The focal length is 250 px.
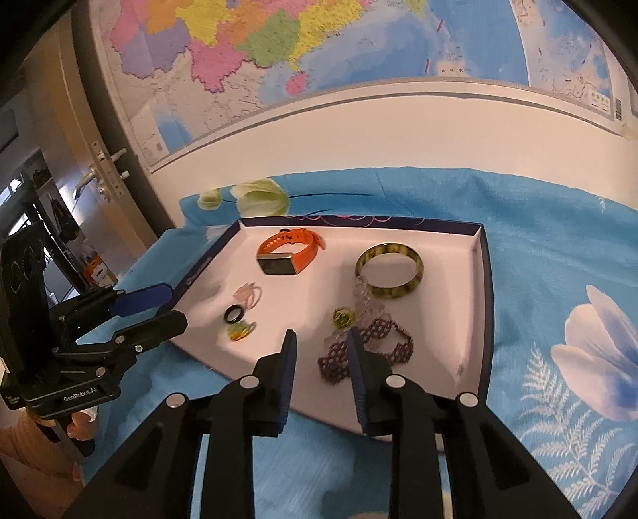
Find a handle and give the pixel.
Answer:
(96,172)

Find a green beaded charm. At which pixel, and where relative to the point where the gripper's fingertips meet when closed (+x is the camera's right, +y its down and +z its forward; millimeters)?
(239, 331), offset (-74, 14, 79)

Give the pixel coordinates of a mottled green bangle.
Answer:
(390, 272)

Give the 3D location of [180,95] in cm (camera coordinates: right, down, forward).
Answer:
(-25.4, -32.9, 29.8)

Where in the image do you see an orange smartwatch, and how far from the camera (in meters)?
[285, 254], 0.236 meters

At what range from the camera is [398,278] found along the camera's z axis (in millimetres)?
205

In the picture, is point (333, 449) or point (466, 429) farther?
point (333, 449)

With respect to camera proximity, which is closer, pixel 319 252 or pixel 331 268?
pixel 331 268

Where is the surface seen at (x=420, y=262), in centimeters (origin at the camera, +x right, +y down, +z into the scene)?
(8.7, -1.2, 20.1)

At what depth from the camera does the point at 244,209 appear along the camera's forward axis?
16.20 inches

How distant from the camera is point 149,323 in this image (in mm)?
127

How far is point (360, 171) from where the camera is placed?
0.294 m

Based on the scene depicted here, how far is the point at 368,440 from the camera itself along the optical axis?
0.406 ft

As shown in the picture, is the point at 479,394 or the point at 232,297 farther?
the point at 232,297

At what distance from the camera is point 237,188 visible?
1.314 feet

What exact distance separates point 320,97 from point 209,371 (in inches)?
12.91

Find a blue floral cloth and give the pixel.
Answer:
(558,280)

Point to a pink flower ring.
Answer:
(248, 296)

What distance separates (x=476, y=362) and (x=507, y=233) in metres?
0.164

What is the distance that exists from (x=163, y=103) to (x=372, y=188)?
44.9cm

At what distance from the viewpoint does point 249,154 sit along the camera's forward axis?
355 mm

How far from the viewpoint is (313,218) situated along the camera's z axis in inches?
10.51

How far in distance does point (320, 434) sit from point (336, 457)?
0.064 feet
